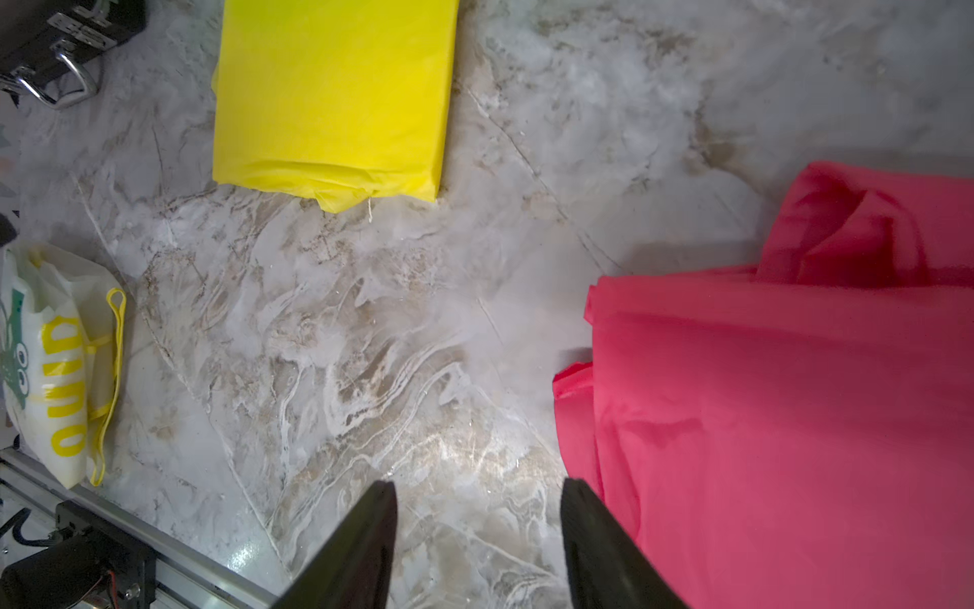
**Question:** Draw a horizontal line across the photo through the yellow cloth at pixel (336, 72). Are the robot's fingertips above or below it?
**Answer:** Below.

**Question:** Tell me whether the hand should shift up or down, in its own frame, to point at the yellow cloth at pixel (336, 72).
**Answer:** Up.

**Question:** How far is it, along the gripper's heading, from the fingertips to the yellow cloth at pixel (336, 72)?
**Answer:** 8.7 inches.

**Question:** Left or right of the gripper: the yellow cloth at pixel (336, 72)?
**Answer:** left

